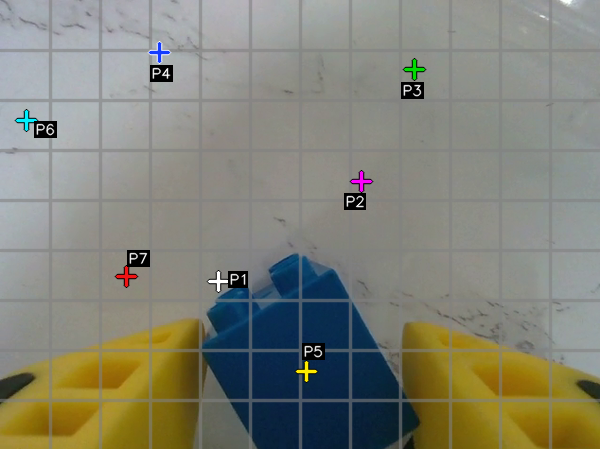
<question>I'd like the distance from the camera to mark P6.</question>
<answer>I'd estimate 10.0 centimetres.</answer>
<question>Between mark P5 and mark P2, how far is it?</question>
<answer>I get 5.8 centimetres.</answer>
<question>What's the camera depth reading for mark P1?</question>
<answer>I'd estimate 10.5 centimetres.</answer>
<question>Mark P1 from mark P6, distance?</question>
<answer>approx 6.8 centimetres</answer>
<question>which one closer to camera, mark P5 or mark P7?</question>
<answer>Mark P5 is the nearer one.</answer>
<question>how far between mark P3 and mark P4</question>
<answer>Roughly 7.6 centimetres in a straight line.</answer>
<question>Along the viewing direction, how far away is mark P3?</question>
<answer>The depth is 11.4 centimetres.</answer>
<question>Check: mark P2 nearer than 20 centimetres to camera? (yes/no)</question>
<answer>yes</answer>
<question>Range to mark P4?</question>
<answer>The depth is 10.5 centimetres.</answer>
